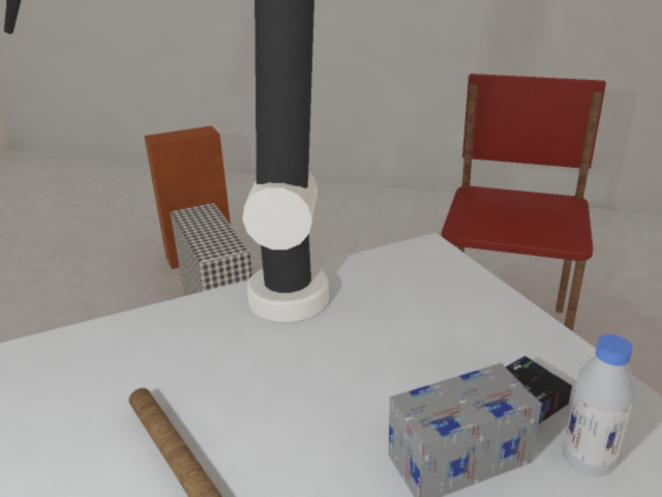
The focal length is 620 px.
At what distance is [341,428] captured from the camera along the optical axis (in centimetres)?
67.0

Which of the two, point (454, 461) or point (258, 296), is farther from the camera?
point (258, 296)

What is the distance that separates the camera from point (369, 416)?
68.4cm

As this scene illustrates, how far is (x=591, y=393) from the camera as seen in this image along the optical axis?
562mm

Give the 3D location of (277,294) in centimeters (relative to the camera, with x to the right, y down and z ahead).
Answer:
(-7.3, 6.3, 84.7)

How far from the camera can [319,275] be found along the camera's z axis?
88.7 cm

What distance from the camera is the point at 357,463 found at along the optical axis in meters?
0.627

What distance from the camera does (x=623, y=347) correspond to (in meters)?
0.550

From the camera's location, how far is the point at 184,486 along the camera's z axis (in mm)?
588

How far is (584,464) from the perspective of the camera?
59.7 cm

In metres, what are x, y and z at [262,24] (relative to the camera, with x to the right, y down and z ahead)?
(-0.076, -0.249, 0.690)

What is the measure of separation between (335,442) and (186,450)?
0.152 metres

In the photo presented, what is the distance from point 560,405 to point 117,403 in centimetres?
50.1

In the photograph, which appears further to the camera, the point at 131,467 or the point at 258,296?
the point at 258,296

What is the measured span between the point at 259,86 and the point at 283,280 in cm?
25.9

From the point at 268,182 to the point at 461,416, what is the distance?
374 mm

